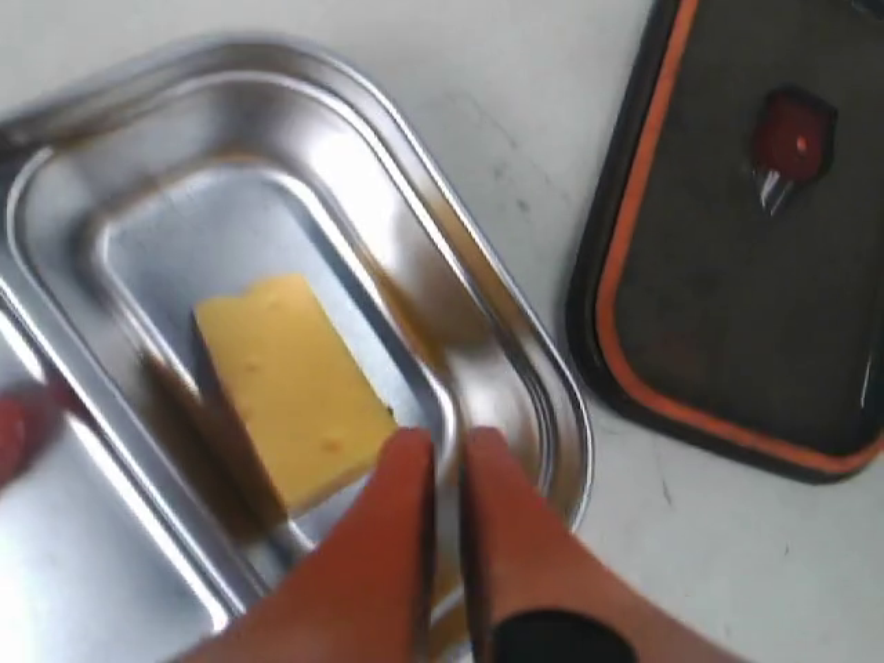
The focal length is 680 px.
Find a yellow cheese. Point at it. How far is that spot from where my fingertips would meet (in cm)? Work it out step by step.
Where the fingertips would meet: at (449, 481), depth ~ 12.0 cm
Yellow cheese: at (318, 424), depth ~ 16.9 cm
Forward = object depth - fingertip depth = 16.9 - 12.0 = 4.9 cm
Right of the fingertips ~ -3.2 cm
Down from the fingertips ~ -0.1 cm
Straight-line distance = sqrt(forward**2 + right**2 + down**2) = sqrt(4.9**2 + (-3.2)**2 + (-0.1)**2) = 5.9 cm
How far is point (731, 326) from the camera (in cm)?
26.3
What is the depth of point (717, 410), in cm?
25.2
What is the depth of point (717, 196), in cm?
26.8
